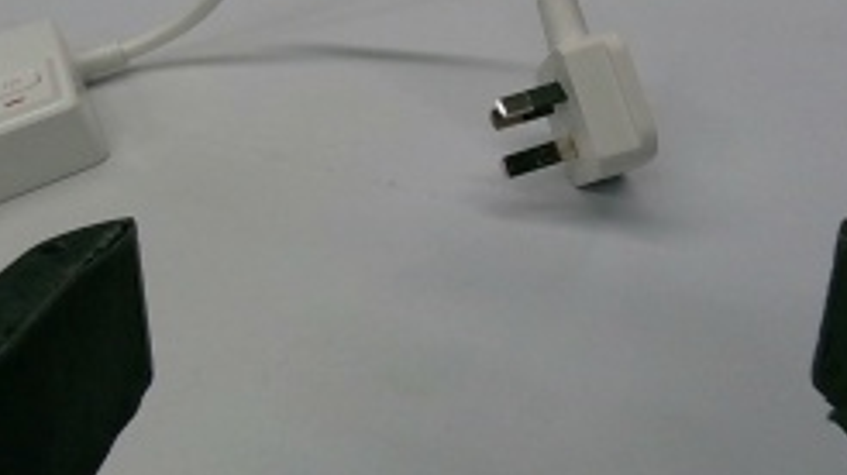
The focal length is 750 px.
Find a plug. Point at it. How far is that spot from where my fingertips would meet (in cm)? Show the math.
Where the fingertips would meet: pixel (471, 242), depth: about 11.2 cm
Plug: pixel (587, 94), depth: about 19.6 cm
Ahead = object depth - fingertip depth = 19.6 - 11.2 = 8.4 cm
Right of the fingertips: about 3.7 cm
Down from the fingertips: about -3.4 cm
Straight-line distance = sqrt(ahead^2 + right^2 + down^2) = sqrt(8.4^2 + 3.7^2 + (-3.4)^2) = 9.8 cm
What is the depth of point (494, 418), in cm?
16.3
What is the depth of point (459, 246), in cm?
20.5
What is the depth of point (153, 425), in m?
0.174
